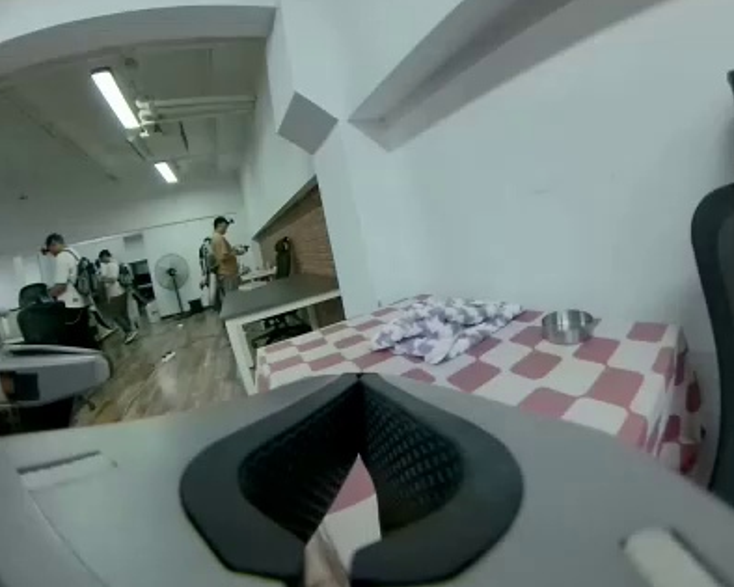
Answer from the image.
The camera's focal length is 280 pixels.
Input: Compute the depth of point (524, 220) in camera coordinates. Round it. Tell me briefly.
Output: The distance between the lens and point (524, 220) is 64 cm.
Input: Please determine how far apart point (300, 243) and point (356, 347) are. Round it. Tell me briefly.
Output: The 3D distance between point (300, 243) and point (356, 347) comes to 220 cm.
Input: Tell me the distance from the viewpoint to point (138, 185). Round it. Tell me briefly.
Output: The range from the camera to point (138, 185) is 454 cm.
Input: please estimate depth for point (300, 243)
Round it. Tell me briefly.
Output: In camera coordinates, point (300, 243) has a depth of 272 cm.
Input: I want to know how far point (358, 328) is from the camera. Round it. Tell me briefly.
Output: In this image, the depth of point (358, 328) is roughly 84 cm.
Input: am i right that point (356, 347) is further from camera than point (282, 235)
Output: No.
